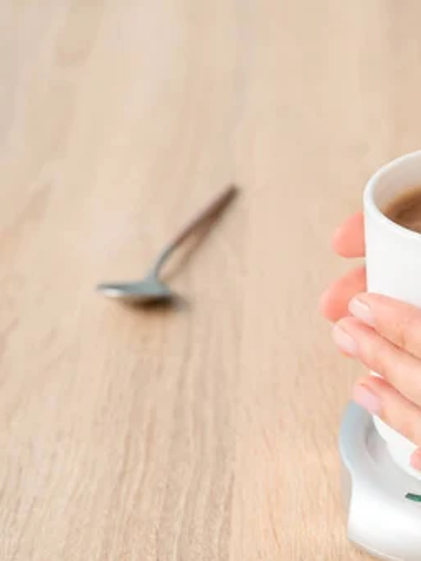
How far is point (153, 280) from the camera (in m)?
0.80
